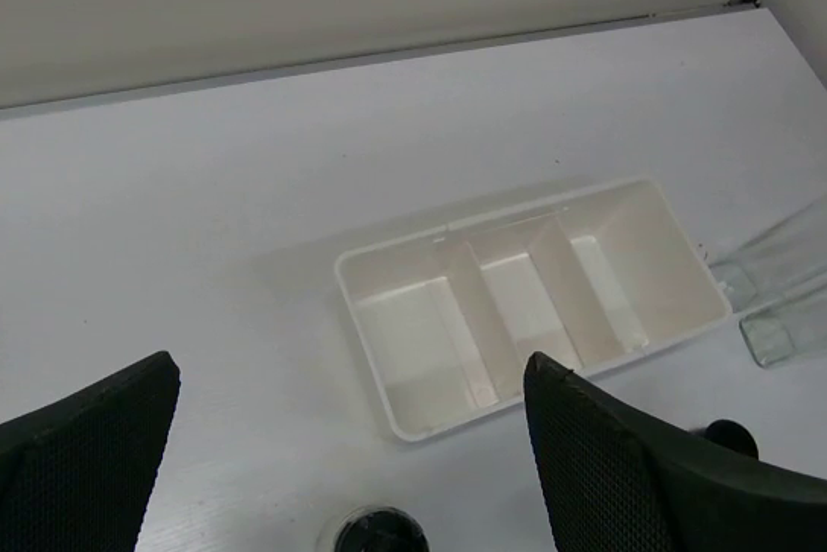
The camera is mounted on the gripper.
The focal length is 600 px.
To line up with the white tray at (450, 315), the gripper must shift right.
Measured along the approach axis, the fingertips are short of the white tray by 24 cm.
